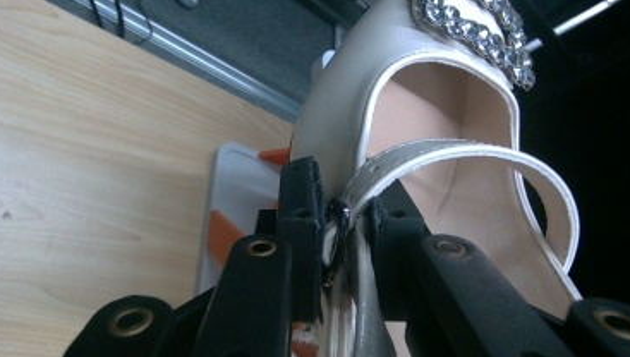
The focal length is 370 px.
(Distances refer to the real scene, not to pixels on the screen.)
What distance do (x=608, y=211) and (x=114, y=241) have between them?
4.010ft

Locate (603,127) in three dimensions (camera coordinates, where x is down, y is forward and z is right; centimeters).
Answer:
(-14.9, 112.6, 84.7)

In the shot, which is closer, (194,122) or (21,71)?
(21,71)

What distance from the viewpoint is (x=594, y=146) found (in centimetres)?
112.4

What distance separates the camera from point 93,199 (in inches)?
11.56

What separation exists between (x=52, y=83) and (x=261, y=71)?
45.96 inches

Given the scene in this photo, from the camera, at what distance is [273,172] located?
0.42 metres

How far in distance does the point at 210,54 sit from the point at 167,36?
152 mm

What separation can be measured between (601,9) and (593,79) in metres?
0.26

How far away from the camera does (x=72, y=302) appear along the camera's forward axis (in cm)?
25.9

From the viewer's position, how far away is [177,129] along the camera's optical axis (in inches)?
14.60

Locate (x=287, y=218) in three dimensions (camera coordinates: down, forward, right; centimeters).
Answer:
(0.9, 8.0, -0.6)

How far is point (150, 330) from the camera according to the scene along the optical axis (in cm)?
5.5

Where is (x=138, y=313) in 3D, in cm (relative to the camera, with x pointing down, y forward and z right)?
(2.2, 5.8, -2.8)

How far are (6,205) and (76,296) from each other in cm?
8.1

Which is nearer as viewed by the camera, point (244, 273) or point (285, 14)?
point (244, 273)

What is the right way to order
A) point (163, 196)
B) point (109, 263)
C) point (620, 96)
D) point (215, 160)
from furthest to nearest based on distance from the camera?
point (620, 96)
point (215, 160)
point (163, 196)
point (109, 263)

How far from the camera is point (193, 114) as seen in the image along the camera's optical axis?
0.39 metres

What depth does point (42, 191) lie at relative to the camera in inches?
10.67

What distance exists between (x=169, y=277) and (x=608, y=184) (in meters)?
1.21

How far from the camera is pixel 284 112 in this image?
142.4 centimetres

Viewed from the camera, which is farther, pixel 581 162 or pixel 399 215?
pixel 581 162

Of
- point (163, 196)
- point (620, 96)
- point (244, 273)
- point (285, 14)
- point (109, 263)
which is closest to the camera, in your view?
point (244, 273)
